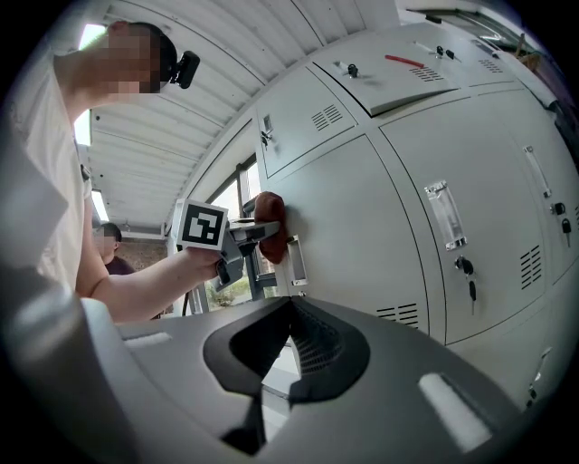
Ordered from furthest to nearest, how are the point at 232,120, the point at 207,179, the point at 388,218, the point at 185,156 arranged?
the point at 207,179 → the point at 185,156 → the point at 232,120 → the point at 388,218

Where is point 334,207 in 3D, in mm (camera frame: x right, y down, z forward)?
(83, -43, 251)

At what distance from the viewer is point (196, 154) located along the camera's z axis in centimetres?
173.6

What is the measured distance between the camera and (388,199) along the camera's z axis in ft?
0.643

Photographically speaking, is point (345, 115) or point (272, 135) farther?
point (272, 135)

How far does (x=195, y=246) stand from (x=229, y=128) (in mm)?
1870

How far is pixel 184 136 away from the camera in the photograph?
135.5cm

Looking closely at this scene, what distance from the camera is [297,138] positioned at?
1.041 ft

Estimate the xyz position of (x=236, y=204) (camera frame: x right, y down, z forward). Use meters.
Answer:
(-0.841, -0.405, 2.022)

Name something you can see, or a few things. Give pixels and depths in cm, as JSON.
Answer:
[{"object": "recessed door handle", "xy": [296, 259], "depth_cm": 29.1}, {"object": "cloth", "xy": [270, 206], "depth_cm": 25.9}]

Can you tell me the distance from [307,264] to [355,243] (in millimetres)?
104

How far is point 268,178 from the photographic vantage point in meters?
0.364

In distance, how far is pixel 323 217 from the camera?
26.3cm

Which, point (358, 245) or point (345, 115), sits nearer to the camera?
point (358, 245)

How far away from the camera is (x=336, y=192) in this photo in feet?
0.820

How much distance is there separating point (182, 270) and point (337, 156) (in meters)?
0.346

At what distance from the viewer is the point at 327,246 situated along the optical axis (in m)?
0.253

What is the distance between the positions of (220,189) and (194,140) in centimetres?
97.8
